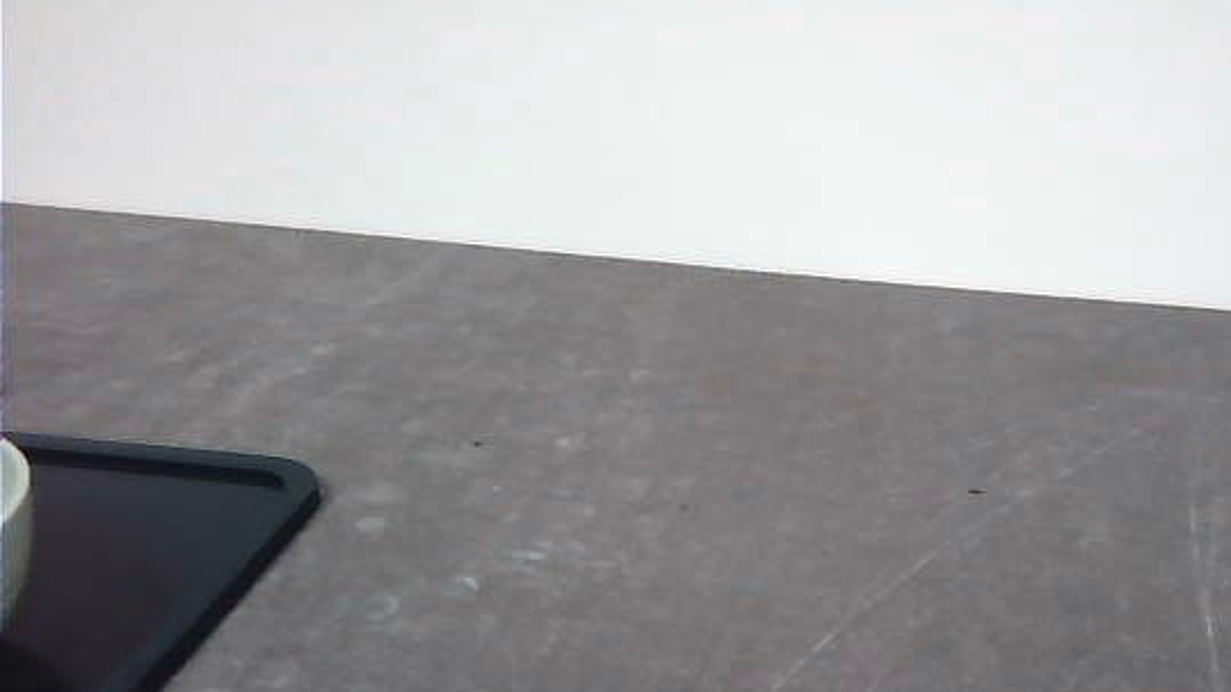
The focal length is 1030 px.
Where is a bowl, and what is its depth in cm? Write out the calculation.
Location: (12, 464)
Endpoints: (15, 446), (15, 604)
Span in pixels = 604 − 446 = 158 px
True span ≈ 4.8 cm
Distance = focal length × true span / span in pixels = 1030 × 4.8 / 158 = 31.3 cm
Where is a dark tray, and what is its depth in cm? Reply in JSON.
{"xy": [154, 537], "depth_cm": 37.9}
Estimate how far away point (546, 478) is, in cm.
44.3
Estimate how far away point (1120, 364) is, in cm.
60.3
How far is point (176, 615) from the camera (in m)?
0.34
